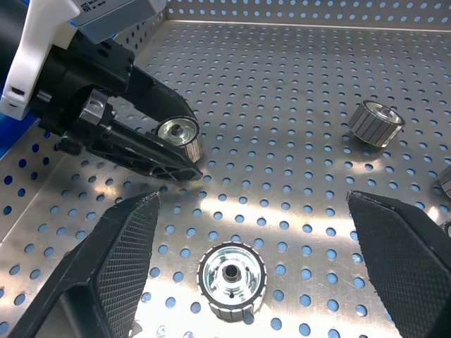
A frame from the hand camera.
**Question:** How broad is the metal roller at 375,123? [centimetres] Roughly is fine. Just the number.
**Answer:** 4

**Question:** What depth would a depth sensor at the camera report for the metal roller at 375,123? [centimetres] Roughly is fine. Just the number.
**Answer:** 22

